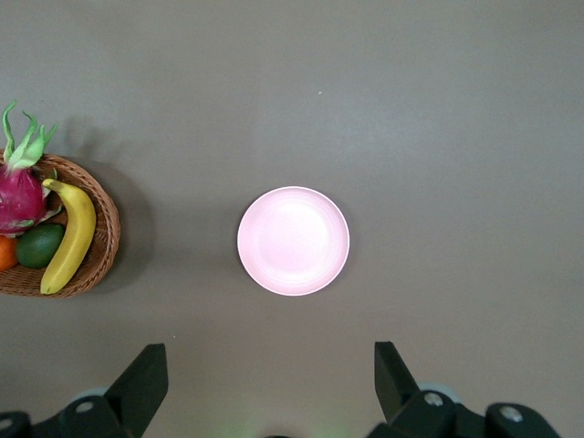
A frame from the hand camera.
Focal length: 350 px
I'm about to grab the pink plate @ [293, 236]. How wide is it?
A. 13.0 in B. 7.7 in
B.
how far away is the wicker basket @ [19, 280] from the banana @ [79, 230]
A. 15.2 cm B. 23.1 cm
A.
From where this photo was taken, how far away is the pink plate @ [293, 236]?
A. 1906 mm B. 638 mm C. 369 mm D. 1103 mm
B.
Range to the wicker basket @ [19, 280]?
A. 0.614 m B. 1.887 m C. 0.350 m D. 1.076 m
A.
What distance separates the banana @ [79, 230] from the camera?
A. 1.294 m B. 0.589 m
B.
